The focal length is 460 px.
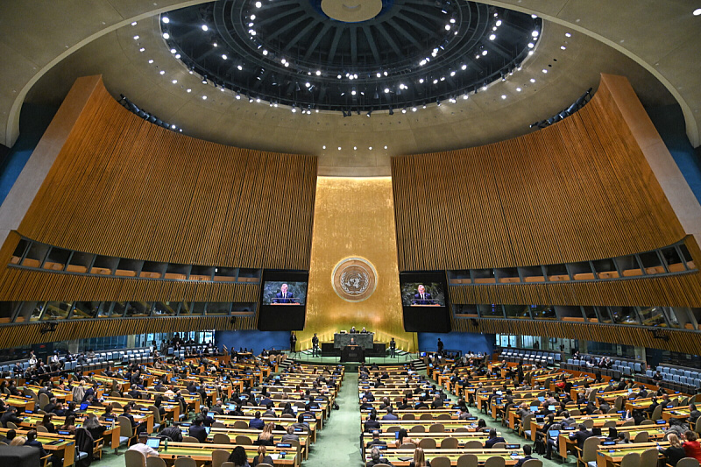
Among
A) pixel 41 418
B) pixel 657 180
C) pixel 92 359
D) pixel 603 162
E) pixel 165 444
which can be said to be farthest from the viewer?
pixel 92 359

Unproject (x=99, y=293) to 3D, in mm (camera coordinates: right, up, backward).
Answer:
(-10121, -2438, -18469)

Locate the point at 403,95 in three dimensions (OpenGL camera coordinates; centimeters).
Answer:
(250, 654, -2162)

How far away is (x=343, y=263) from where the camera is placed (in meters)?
28.0

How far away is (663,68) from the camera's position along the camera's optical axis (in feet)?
38.6

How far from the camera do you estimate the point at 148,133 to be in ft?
62.5

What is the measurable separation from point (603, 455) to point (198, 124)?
2040 centimetres

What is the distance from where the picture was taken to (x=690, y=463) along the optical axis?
6.46 m

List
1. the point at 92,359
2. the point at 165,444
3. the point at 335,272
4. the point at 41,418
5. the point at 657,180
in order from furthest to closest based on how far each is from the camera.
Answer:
the point at 335,272 > the point at 92,359 > the point at 657,180 > the point at 41,418 > the point at 165,444

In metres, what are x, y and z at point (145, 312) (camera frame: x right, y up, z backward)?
(-9.61, -3.69, -21.42)

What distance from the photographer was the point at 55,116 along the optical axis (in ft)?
49.9

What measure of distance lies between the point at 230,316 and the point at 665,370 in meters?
19.3

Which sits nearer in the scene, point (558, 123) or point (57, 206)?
point (57, 206)

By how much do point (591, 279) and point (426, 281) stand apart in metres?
7.99

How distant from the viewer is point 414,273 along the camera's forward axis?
24.1 meters

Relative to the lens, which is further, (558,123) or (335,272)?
(335,272)

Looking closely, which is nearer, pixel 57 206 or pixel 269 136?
pixel 57 206

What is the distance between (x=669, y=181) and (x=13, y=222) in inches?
775

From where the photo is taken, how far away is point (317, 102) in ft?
72.8

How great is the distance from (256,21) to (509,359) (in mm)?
19696

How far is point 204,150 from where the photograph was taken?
2183 cm

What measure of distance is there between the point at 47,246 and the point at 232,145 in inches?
414

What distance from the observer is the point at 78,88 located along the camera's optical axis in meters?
15.5
